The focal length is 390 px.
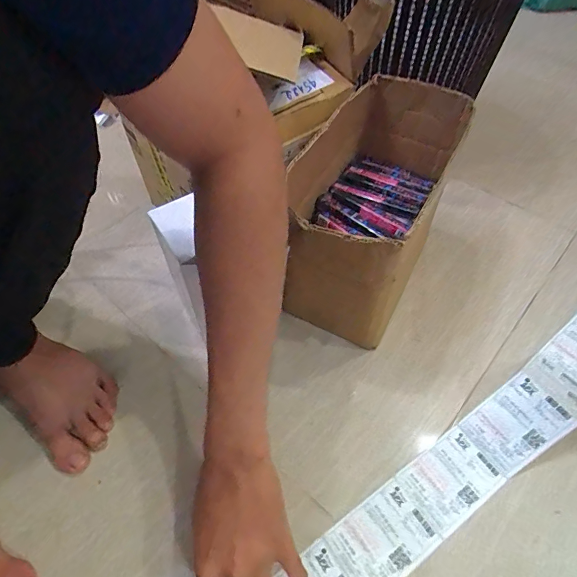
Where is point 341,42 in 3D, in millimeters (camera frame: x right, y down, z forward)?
(68, -314, 505)

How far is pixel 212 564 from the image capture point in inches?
12.86

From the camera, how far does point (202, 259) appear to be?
1.092ft

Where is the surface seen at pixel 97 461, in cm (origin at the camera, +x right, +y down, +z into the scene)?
(-22.4, 20.3, 46.3)

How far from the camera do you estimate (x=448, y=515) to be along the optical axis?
427 millimetres

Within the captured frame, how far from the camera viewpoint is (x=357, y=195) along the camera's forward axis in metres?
0.570

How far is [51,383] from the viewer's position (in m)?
0.473

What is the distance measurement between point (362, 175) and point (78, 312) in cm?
46.9

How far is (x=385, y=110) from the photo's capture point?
563mm

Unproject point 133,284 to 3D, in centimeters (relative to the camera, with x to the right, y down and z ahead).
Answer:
(-24.2, -0.7, 61.8)

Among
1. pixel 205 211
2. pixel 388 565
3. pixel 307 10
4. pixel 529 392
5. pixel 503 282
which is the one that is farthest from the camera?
pixel 503 282

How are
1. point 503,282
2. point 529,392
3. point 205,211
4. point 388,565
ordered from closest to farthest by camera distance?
point 205,211, point 388,565, point 529,392, point 503,282

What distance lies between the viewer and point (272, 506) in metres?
0.342

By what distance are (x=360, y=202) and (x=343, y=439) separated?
1.026ft

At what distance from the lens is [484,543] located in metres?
0.417

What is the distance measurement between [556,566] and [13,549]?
0.562 m

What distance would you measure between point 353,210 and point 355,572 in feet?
1.351

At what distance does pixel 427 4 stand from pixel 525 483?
62.3 centimetres

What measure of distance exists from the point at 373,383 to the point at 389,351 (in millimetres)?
53

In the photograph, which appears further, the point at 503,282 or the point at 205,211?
the point at 503,282

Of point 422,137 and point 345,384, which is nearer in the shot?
point 345,384

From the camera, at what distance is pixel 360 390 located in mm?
515

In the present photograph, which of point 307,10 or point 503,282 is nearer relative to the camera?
point 307,10
